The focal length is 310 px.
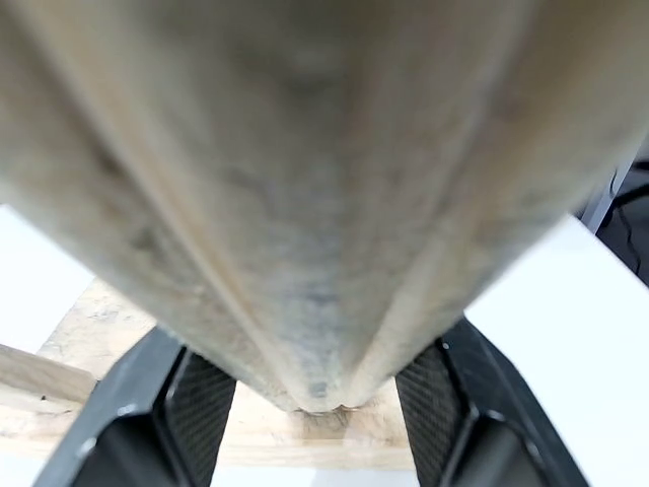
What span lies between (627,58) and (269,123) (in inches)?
1.45

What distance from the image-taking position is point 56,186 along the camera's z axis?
0.120 ft

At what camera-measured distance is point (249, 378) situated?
2.97 inches

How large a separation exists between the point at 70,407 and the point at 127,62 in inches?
6.47

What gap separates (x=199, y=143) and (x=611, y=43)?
43mm

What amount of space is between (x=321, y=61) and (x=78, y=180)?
0.031m

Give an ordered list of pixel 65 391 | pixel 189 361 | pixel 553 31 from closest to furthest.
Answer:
pixel 553 31
pixel 189 361
pixel 65 391

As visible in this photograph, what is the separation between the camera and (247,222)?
0.040 metres

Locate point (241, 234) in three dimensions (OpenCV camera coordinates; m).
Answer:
(-0.011, -0.003, 0.041)

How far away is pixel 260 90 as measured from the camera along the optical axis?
31 mm

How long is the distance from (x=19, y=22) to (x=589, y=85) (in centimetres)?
5.7

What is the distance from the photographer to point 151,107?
0.032 meters

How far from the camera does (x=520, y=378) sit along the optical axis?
6.0 cm

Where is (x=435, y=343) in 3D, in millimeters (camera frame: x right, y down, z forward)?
(23, 17, 64)

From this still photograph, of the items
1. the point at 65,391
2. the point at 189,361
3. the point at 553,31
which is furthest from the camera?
the point at 65,391

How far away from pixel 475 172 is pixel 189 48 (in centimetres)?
3.2

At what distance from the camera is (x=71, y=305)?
0.185 meters

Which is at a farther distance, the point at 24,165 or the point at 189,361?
the point at 189,361

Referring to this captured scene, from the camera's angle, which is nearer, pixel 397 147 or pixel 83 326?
pixel 397 147

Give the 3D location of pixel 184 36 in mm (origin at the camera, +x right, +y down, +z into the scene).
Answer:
(-13, -21, 28)

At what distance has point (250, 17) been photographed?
0.028m

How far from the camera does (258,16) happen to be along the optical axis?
2.8 cm

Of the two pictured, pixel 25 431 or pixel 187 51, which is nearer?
pixel 187 51
